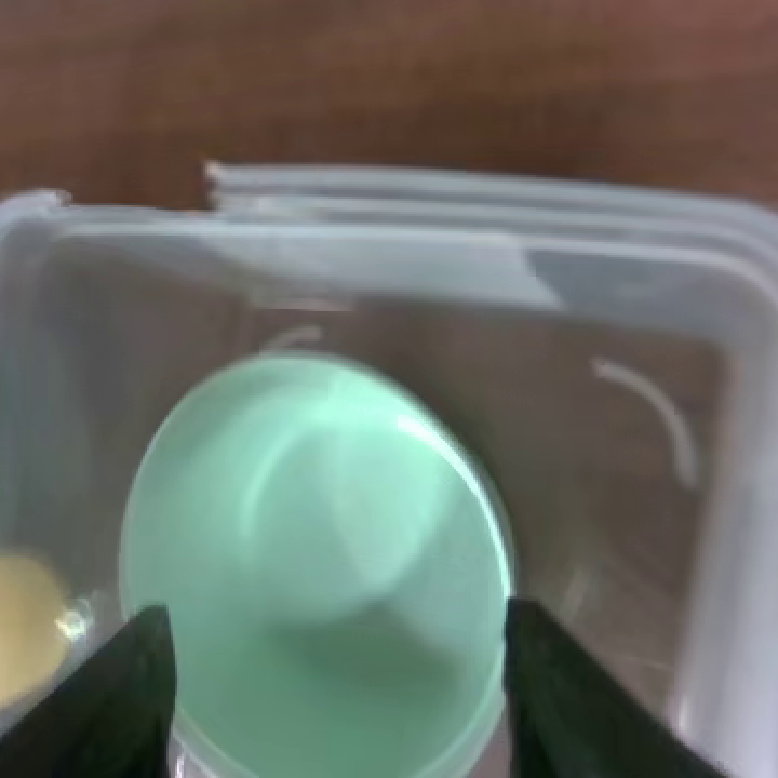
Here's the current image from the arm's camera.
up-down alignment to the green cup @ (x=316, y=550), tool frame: Down by 0.069 m
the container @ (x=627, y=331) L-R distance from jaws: Right by 0.083 m
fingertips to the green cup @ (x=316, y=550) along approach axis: 0.110 m
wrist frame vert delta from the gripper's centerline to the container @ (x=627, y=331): Up by 0.005 m
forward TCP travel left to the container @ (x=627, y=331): 0.110 m
